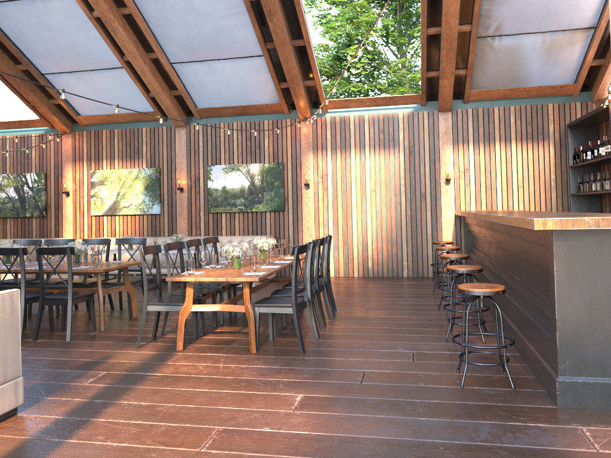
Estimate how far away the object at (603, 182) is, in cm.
821.6
